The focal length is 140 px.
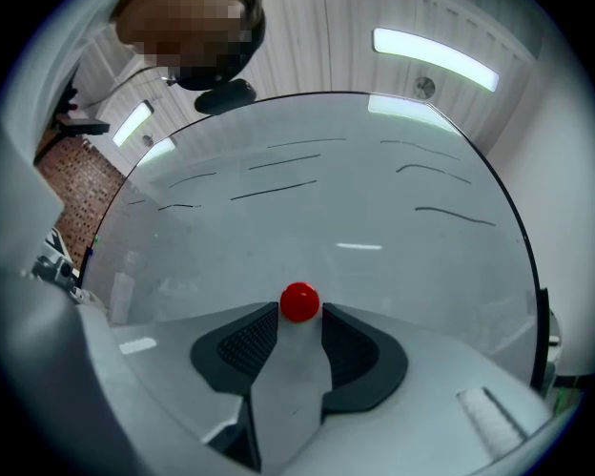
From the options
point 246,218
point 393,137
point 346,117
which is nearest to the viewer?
point 246,218

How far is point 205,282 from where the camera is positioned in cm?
15.6

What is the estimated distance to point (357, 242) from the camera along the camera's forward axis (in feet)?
0.488

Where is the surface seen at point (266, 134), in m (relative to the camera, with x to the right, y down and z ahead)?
(-0.070, -0.231, 0.278)

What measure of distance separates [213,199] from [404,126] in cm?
43.8

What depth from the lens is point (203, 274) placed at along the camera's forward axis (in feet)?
0.528

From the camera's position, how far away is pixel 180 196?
0.240 meters

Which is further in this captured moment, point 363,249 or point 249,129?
point 249,129

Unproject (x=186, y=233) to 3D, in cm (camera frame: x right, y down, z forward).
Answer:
(-17.5, -0.7, 19.4)

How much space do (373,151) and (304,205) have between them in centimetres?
16.5

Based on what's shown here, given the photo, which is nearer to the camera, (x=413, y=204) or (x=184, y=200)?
(x=413, y=204)

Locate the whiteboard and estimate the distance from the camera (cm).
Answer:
[374,211], 16.1 cm

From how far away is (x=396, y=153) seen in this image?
19.9cm

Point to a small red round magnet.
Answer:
(300, 300)

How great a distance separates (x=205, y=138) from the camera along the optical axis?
1.127 ft

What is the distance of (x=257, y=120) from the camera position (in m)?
0.327

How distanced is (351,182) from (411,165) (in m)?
0.120

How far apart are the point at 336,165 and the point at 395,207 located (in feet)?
0.350

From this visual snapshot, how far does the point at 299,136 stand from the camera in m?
0.253
